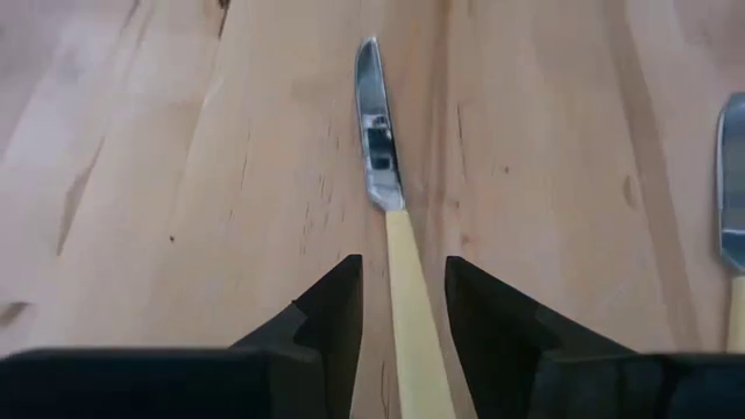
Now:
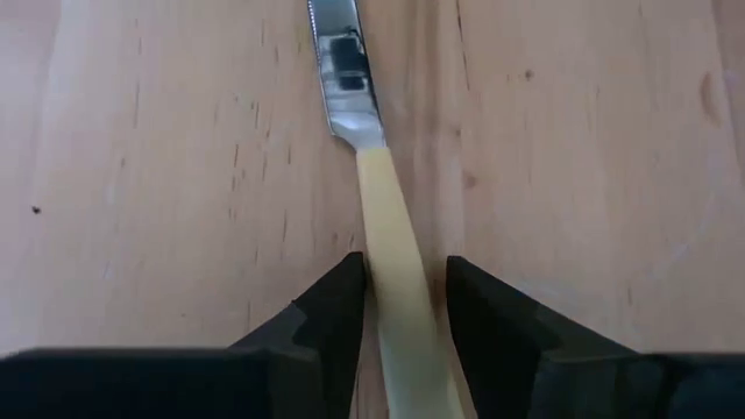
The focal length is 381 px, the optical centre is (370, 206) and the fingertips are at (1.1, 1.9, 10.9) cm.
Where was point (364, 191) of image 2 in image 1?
[390, 239]
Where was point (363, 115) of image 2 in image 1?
[390, 187]
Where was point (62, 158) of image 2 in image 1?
[192, 205]
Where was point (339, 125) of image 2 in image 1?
[374, 193]
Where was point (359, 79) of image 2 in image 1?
[387, 161]
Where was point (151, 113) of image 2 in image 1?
[253, 178]
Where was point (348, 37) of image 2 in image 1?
[381, 127]
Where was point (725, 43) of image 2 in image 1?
[640, 156]
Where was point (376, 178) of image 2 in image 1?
[398, 231]
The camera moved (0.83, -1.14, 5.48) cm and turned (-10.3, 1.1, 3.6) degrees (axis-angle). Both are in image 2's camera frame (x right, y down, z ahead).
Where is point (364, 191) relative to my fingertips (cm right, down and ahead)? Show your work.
In image 1: (390, 239)
Lens distortion: small
Without the rotation = (390, 239) rotated by (10.3, -1.1, -3.6) degrees = (383, 169)
Shift in y = 169 - 191 = -22 px
Pixels from centre = 169 - 206 = -37 px
Depth = (focal length * move down - pixels from centre * move ahead) / shift = (381 * (-1.14) - (-37) * 5.48) / (-22) = (-434.34 - (-202.76)) / (-22) = -231.58 / (-22) = 10.5 cm
Right of the camera = (x - centre x) * depth / focal length = (364 - 370) * 10.5 / 381 = -0.2 cm
Down from the camera = (y - centre y) * depth / focal length = (191 - 206) * 10.5 / 381 = -0.4 cm
From the fingertips = (right, down, depth) - fingertips = (-0.2, -0.4, 10.5) - (1.1, 1.9, 10.9) = (-1.3, -2.3, -0.4) cm
Would closing now pinch that exact spot? no
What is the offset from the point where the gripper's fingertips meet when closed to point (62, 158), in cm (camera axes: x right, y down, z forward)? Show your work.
In image 1: (192, 205)
Lens distortion: small
Without the rotation = (192, 205) rotated by (10.3, -1.1, -3.6) degrees = (178, 147)
Shift in x = 178 - 62 = 116 px
Pixels from centre = 178 - 370 = -192 px
Depth = (focal length * move right - pixels from centre * move ahead) / shift = (381 * 0.83 - (-192) * 5.48) / 116 = (316.23 - (-1052.16)) / 116 = 1368.39 / 116 = 11.8 cm
Right of the camera ≈ -9.7 cm
Down from the camera ≈ -1.5 cm
From the fingertips = (right, down, depth) - fingertips = (-9.7, -1.5, 11.8) - (1.1, 1.9, 10.9) = (-10.8, -3.4, 0.9) cm
Would closing now pinch that exact spot? no
